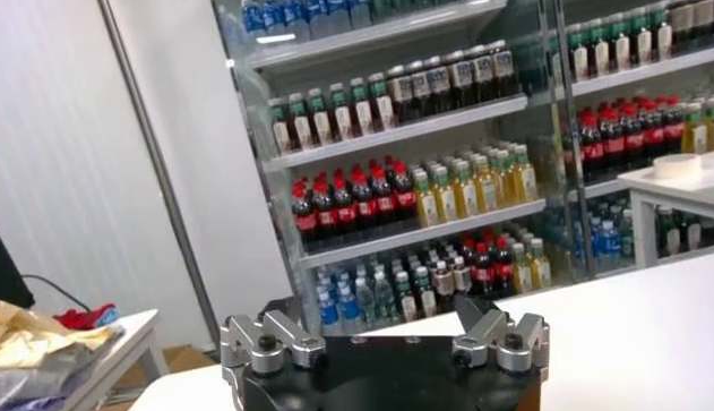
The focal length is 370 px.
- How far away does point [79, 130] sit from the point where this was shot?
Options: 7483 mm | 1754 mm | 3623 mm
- 1754 mm
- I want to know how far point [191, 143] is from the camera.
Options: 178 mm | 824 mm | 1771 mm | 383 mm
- 1771 mm
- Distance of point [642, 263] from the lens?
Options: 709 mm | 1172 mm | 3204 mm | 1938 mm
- 1172 mm
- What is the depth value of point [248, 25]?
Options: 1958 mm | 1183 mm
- 1183 mm
